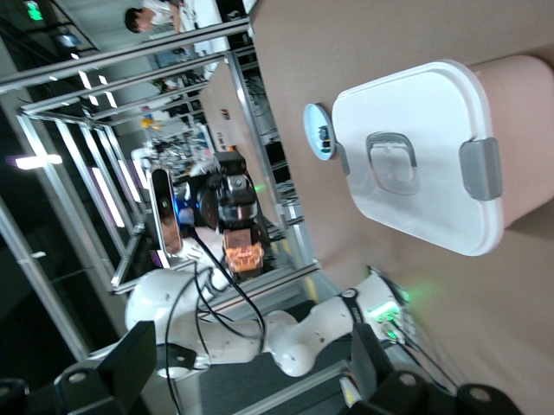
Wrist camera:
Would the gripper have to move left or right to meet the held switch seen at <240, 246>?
Left
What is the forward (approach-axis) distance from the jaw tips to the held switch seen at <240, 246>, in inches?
7.5 in
